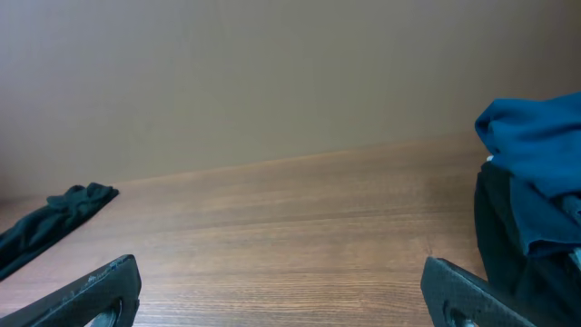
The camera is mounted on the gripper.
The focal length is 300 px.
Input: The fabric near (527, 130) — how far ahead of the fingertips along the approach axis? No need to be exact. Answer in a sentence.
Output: For the fingertips to be even with the fabric near (527, 130), the arm must advance 0.20 metres.
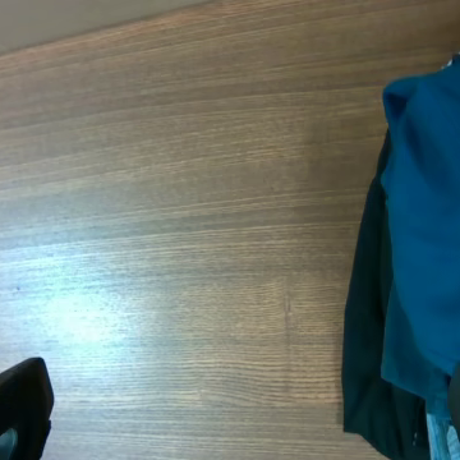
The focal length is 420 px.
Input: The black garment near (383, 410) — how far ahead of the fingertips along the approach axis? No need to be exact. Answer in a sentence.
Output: For the fingertips to be even with the black garment near (383, 410), the arm must advance 0.14 metres.
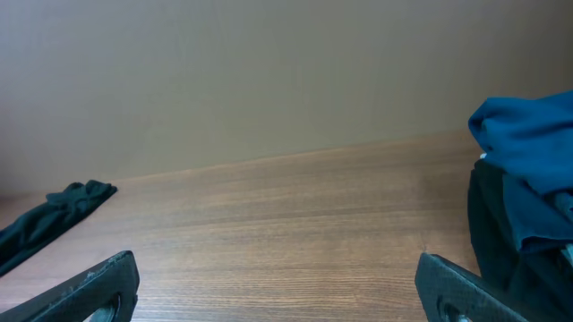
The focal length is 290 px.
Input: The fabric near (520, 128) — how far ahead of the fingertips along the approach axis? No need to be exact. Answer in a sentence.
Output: For the fingertips to be even with the fabric near (520, 128), the arm must advance 0.20 metres.
